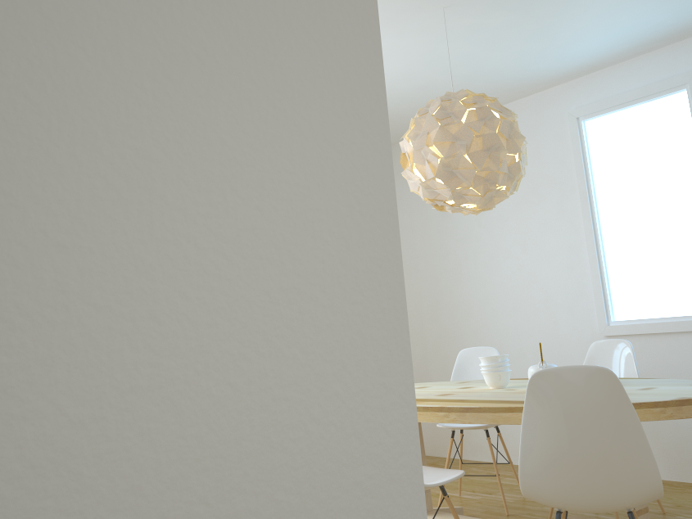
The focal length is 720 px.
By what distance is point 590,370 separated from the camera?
2.26 m

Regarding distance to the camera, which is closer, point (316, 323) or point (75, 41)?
point (75, 41)

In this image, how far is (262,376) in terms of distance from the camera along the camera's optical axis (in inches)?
14.0

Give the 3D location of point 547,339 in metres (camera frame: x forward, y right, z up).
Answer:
(5.31, 1.45, -0.57)

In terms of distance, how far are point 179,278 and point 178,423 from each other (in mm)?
63

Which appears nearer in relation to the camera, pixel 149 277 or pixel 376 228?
pixel 149 277

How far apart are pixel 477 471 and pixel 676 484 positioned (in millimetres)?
1373

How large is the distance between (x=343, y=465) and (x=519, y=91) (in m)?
5.23

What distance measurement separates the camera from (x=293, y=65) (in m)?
0.39

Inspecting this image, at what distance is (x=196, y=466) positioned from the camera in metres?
0.33

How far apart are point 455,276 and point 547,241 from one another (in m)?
0.93

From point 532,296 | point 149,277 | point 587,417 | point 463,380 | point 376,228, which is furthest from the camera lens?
point 532,296

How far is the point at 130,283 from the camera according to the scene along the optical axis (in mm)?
318

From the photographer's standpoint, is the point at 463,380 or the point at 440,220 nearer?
the point at 463,380

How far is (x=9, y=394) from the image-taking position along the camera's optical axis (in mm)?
282

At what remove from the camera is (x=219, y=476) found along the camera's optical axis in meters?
0.33

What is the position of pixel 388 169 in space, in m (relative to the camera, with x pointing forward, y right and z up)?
(0.43, 0.03, 0.05)

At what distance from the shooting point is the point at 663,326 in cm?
460

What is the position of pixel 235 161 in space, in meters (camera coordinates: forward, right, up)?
(0.36, -0.06, 0.05)

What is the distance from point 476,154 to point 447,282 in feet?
9.14

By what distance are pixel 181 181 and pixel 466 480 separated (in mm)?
5141

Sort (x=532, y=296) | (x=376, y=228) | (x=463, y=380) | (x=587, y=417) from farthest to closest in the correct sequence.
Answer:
(x=532, y=296) → (x=463, y=380) → (x=587, y=417) → (x=376, y=228)

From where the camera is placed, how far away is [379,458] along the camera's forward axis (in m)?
0.40
